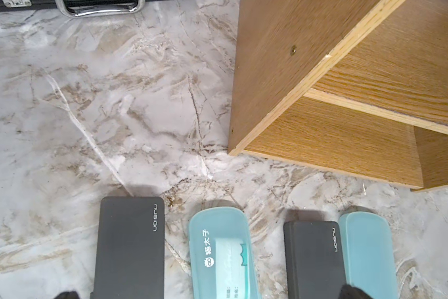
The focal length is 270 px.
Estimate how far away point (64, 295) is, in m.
0.090
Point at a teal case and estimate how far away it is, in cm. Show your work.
Pixel: (226, 295)
Edge pixels: (194, 298), (258, 292)
Size in the image = √((258 − 194)² + (298 − 292)²) = 64 px
True size ≈ 7.4 cm
Depth = focal length × true size / size in the image = 270 × 7.4 / 64 = 31.2 cm
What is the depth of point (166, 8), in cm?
40.5
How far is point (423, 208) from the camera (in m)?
0.422
